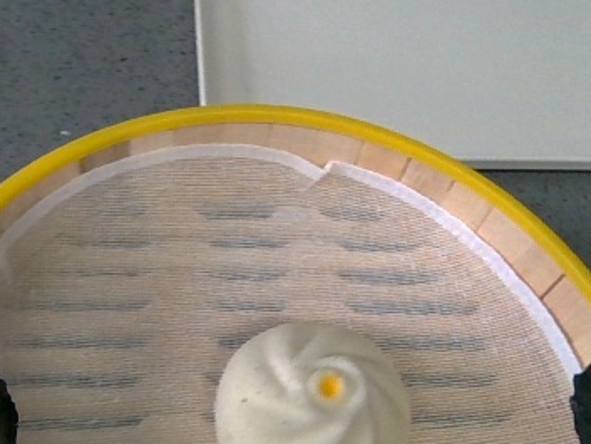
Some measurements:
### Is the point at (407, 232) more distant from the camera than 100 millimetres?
Yes.

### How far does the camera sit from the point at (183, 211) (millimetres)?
Estimated at 250 millimetres.

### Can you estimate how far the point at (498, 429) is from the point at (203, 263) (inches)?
4.5 inches or so.

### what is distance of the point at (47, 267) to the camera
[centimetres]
I'd estimate 22.2 centimetres.

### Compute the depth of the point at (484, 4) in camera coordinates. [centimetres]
Somewhere near 44.5 centimetres.

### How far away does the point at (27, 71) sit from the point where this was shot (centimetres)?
Depth: 33.1 centimetres.

